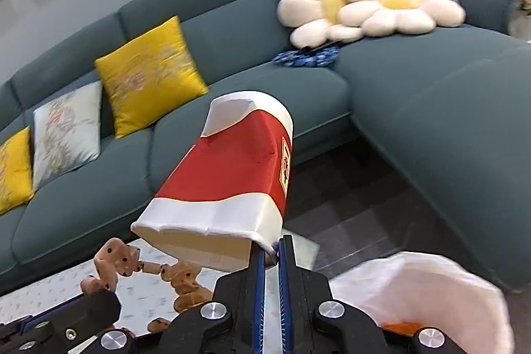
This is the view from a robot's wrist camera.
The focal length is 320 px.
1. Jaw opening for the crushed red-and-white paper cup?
8 centimeters.
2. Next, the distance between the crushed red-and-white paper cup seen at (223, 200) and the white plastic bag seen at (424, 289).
37 centimeters.
